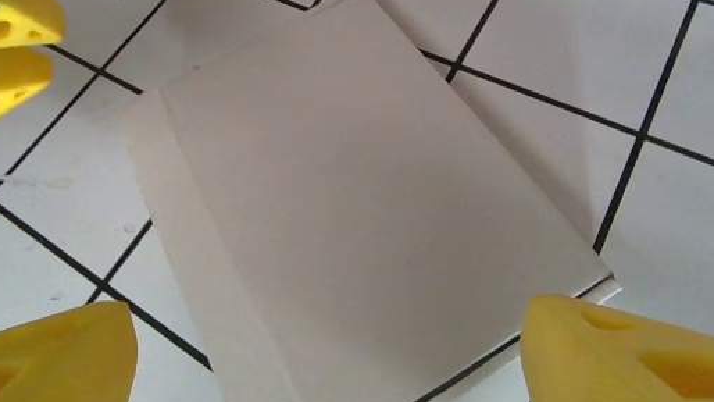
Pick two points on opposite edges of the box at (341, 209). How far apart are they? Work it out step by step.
Real span ≈ 16.6 cm
Edge pixels: (188, 305), (481, 122)
Apparent span = √((481 - 188)² + (305 - 122)²) = 345 px
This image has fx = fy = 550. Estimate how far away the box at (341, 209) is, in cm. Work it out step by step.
Depth = focal length · real span / apparent span = 550 · 16.6 / 345 = 26.5 cm
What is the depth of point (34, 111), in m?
0.345
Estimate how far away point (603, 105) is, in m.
0.285
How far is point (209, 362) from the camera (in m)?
0.251
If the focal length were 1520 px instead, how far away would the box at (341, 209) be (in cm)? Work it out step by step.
Depth = focal length · real span / apparent span = 1520 · 16.6 / 345 = 73.1 cm
